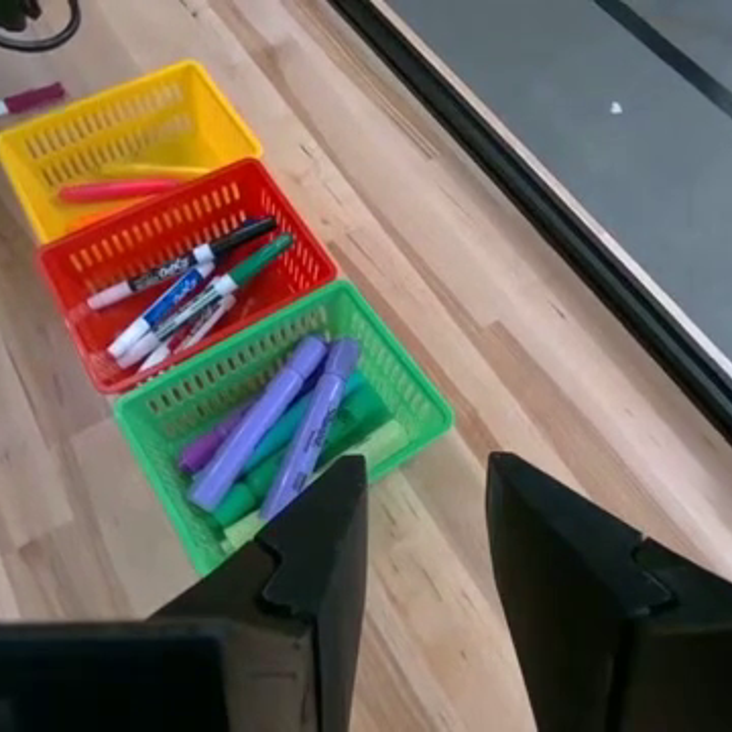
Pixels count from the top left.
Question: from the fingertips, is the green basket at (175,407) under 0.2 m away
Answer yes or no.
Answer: No

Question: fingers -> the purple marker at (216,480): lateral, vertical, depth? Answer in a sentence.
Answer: Move the gripper 0.093 m to the left, 0.127 m down and 0.214 m forward.

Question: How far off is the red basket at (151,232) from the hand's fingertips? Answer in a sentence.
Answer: That's about 0.369 m.

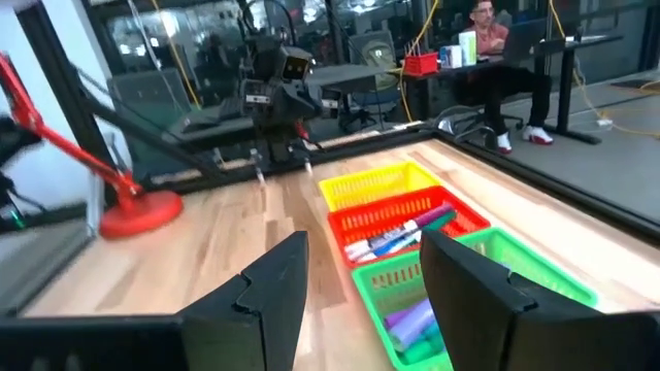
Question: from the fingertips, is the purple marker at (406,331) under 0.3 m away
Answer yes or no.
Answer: Yes

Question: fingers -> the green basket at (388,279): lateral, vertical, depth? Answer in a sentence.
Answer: Move the gripper 0.038 m to the right, 0.135 m down and 0.163 m forward.

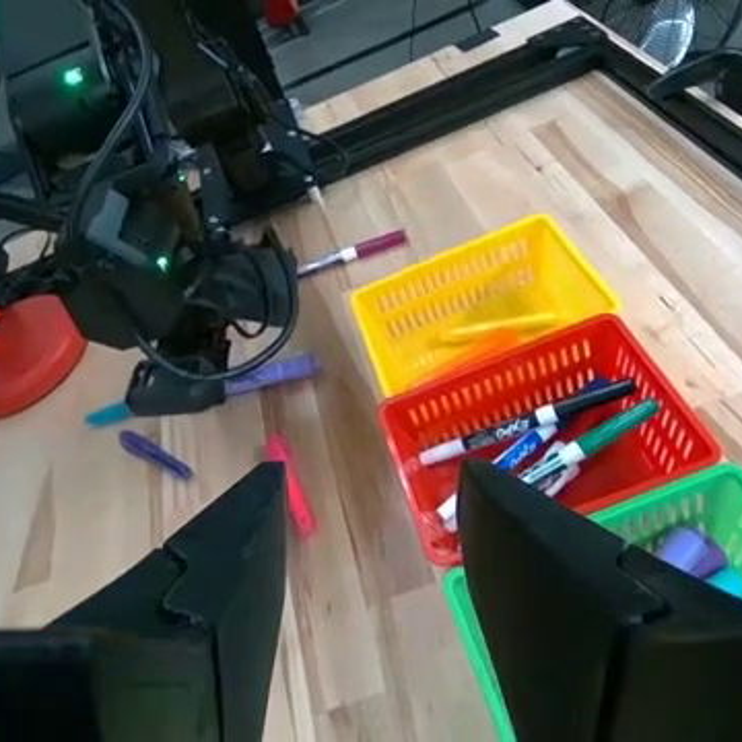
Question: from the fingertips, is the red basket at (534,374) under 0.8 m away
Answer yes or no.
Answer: Yes

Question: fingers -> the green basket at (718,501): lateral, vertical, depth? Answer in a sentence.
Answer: Move the gripper 0.184 m to the right, 0.117 m down and 0.182 m forward.

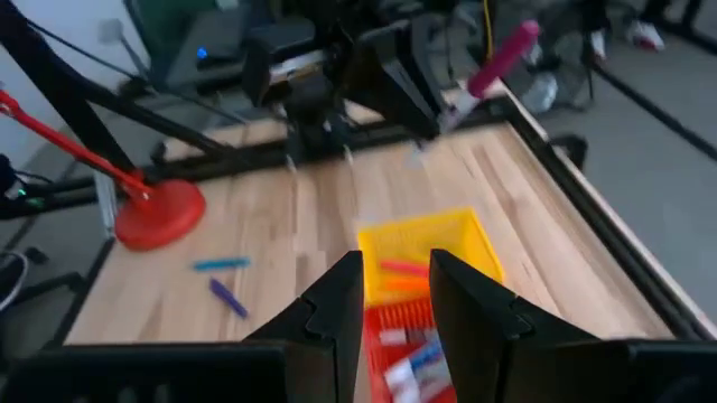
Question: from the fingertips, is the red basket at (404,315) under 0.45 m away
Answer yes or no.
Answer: Yes

